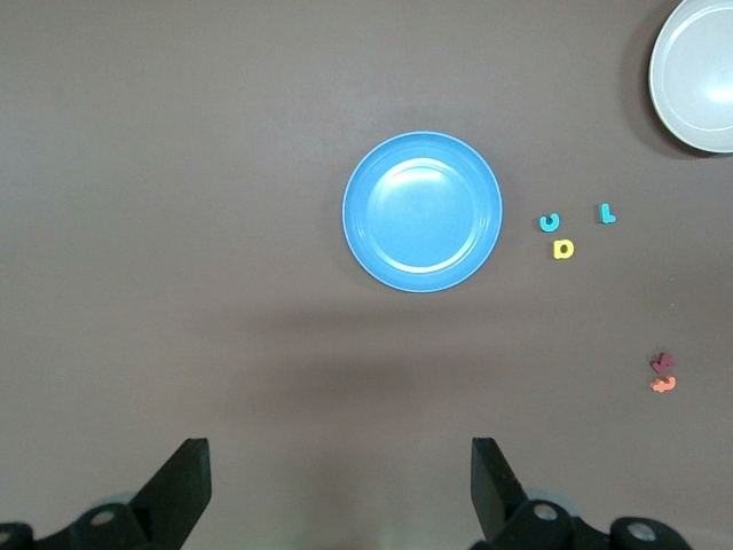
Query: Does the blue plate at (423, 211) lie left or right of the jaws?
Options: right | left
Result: right
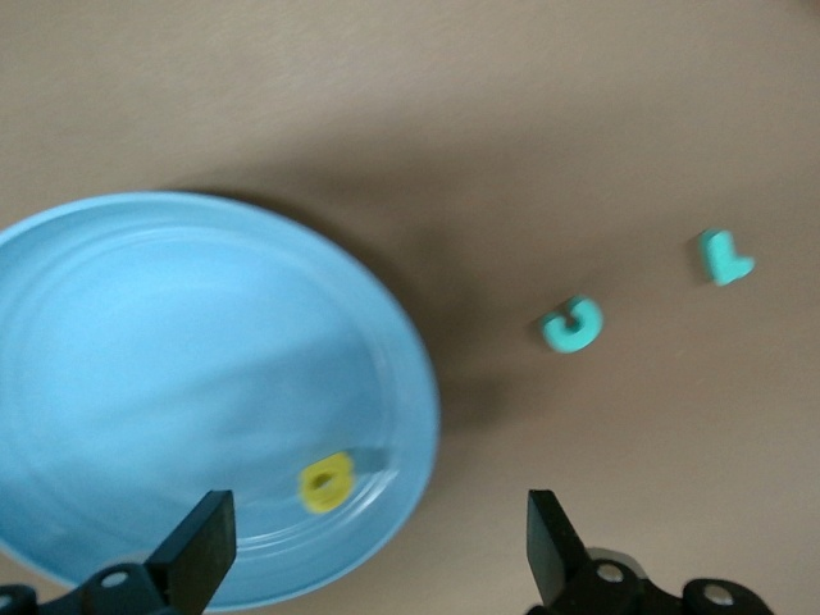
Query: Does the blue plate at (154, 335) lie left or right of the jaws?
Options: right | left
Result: left
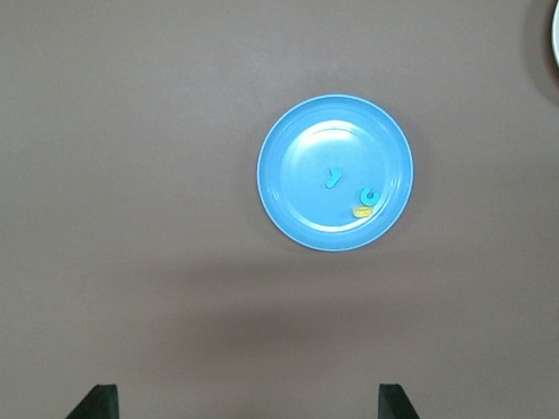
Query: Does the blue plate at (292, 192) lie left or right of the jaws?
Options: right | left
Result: right
